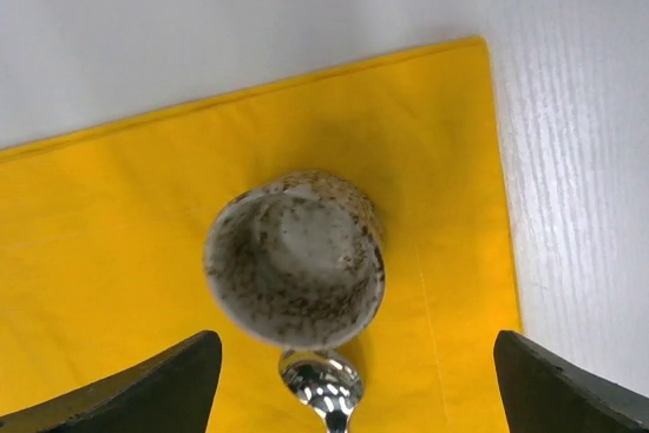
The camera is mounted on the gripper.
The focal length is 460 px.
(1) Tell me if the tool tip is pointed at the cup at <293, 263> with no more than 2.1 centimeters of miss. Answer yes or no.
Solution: no
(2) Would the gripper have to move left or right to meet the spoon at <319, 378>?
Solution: left
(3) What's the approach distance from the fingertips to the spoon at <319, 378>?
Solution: ~2.6 centimeters
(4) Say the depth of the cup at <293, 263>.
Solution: ~21.5 centimeters
